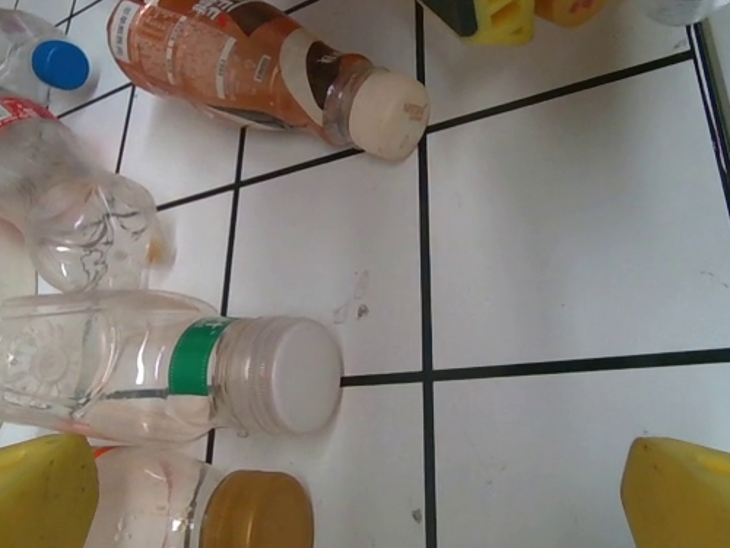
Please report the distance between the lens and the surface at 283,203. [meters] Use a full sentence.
The distance from the camera to the surface at 283,203 comes out to 0.264m.
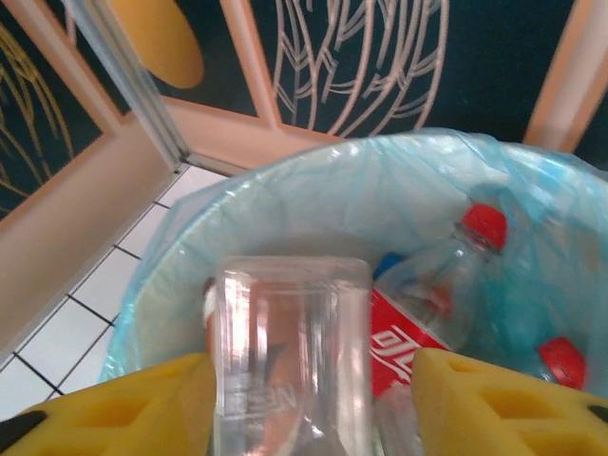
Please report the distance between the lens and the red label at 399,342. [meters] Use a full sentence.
The distance from the camera to the red label at 399,342 comes out to 0.204m.
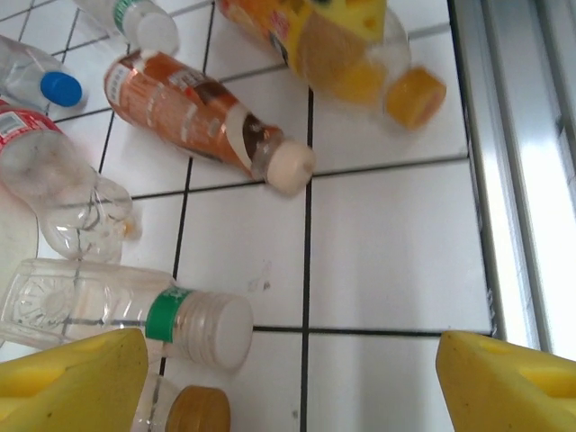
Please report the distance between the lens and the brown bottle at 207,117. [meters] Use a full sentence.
The distance from the camera to the brown bottle at 207,117 comes out to 0.229m.
